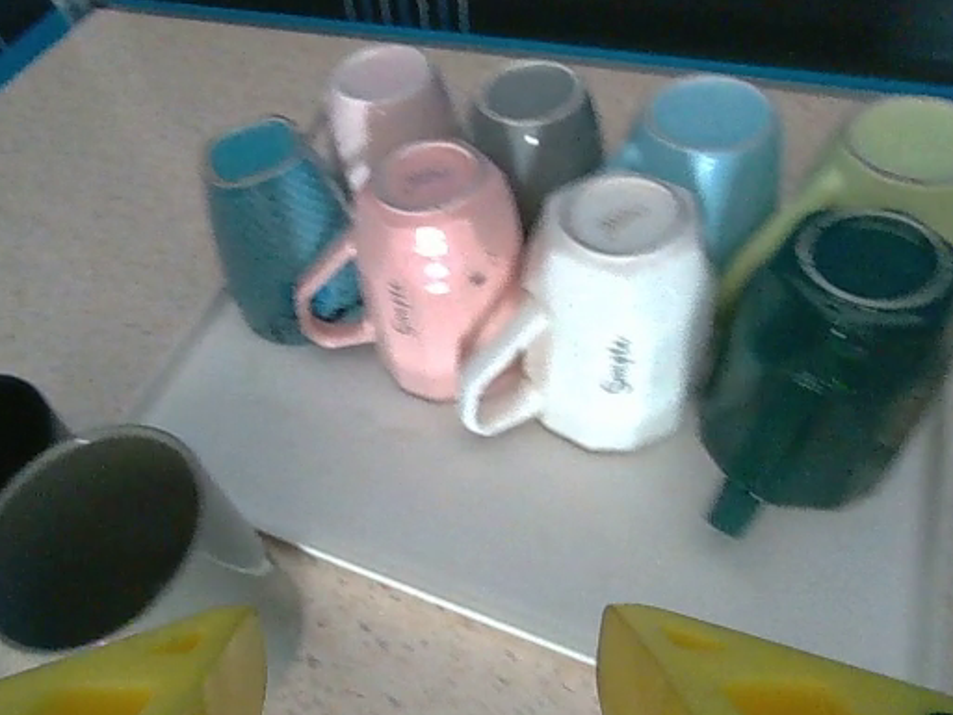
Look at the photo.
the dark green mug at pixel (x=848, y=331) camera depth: 23.9 cm
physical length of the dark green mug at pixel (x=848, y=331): 12.4 cm
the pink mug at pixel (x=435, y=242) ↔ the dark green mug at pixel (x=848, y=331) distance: 15.3 cm
